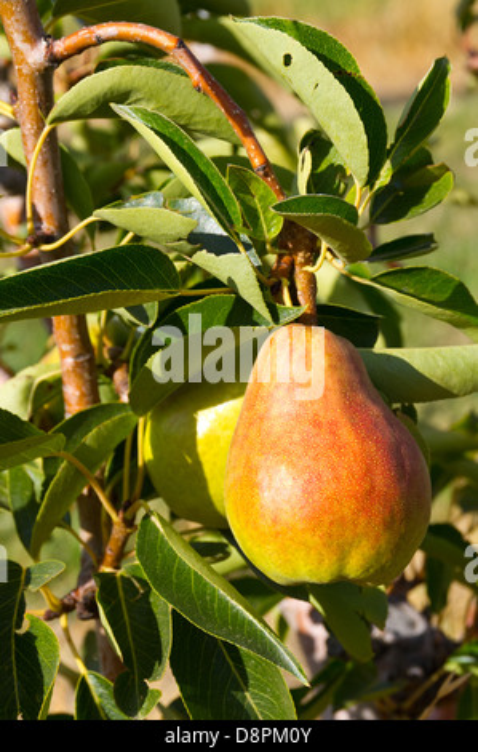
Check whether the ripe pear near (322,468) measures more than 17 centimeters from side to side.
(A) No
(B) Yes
A
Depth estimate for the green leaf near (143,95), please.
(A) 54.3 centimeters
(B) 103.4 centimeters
A
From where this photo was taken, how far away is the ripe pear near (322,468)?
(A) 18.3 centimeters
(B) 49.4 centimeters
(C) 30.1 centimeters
B
